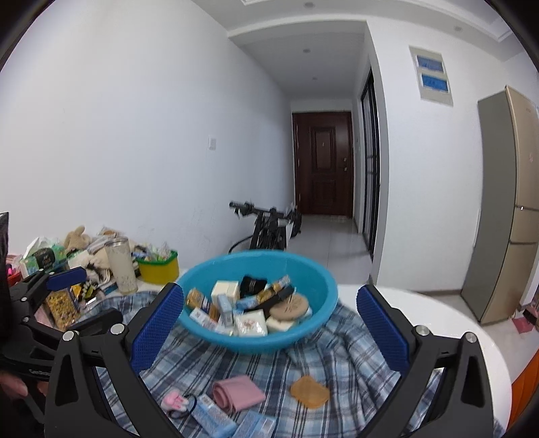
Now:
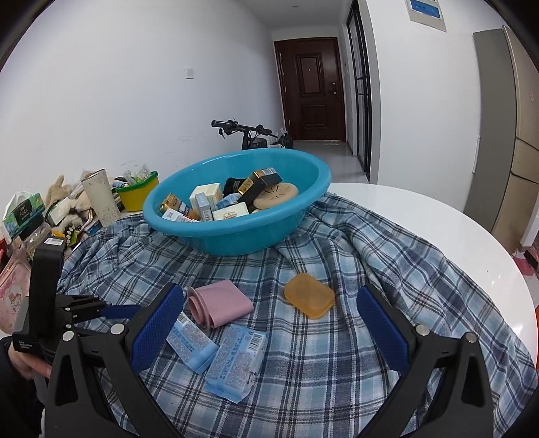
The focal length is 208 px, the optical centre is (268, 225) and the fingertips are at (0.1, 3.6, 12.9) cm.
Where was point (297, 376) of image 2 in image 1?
out of view
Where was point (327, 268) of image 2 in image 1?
[326, 371]
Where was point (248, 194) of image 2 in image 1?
[266, 304]
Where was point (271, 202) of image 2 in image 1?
[285, 315]
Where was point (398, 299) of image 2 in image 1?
[377, 398]
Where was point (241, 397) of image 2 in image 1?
out of view
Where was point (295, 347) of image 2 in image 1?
[296, 428]
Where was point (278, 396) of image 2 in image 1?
out of view
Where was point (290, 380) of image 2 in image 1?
out of view
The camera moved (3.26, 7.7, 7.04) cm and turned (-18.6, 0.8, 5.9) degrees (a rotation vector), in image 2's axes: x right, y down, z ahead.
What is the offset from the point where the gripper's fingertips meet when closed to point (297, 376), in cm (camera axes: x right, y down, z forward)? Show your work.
In image 1: out of view, so can't triangulate
Estimated depth ≈ 16.5 cm
Right of the camera ≈ 2.9 cm
Down from the camera ≈ 15.1 cm
From the fingertips = (right, down, depth) - fingertips = (2.9, 15.1, 16.5) - (0.1, 3.6, 12.9) = (2.8, 11.5, 3.6) cm
If I closed now, would that point be between the fingertips? no
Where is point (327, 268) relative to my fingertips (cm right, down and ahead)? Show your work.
In image 1: (326, 371)
Lens distortion: too large to triangulate
Estimated depth ≈ 26.8 cm
Right of the camera ≈ 8.0 cm
Down from the camera ≈ 5.8 cm
From the fingertips = (right, down, depth) - fingertips = (8.0, 5.8, 26.8) - (0.1, 3.6, 12.9) = (7.9, 2.2, 13.9) cm
If I closed now, would that point be between the fingertips? no
